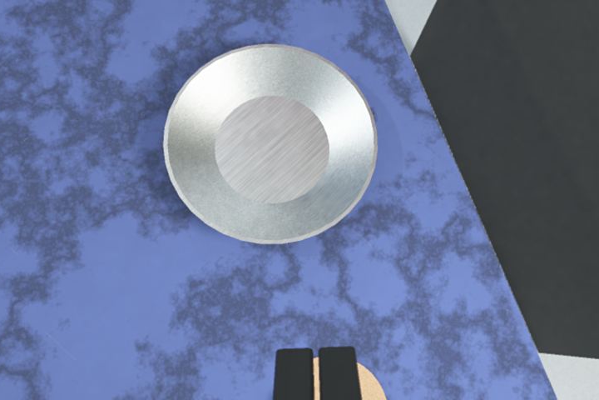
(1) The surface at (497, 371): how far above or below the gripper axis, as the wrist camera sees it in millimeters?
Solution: 194 mm down
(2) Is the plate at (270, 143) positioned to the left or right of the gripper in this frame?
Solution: Left
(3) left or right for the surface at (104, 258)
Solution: Left
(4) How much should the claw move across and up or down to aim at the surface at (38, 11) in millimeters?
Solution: 233 mm to the left, 54 mm up
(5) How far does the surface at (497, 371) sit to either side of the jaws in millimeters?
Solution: 144 mm to the right
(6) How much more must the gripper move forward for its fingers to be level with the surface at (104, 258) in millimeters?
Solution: Around 236 mm
